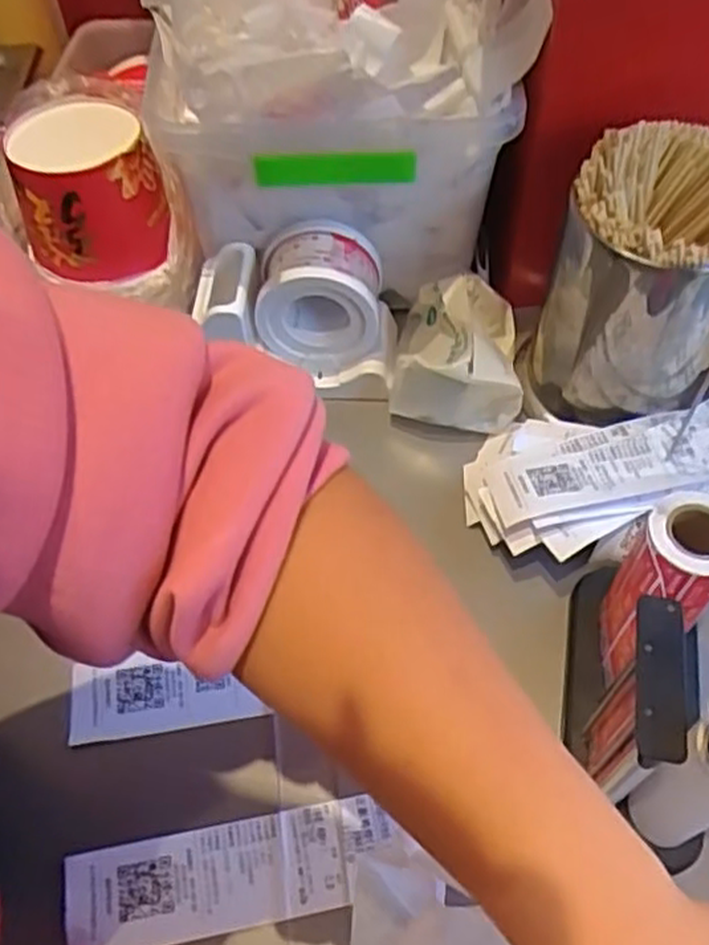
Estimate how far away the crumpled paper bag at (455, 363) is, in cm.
60.1
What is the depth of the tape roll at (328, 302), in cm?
60.1
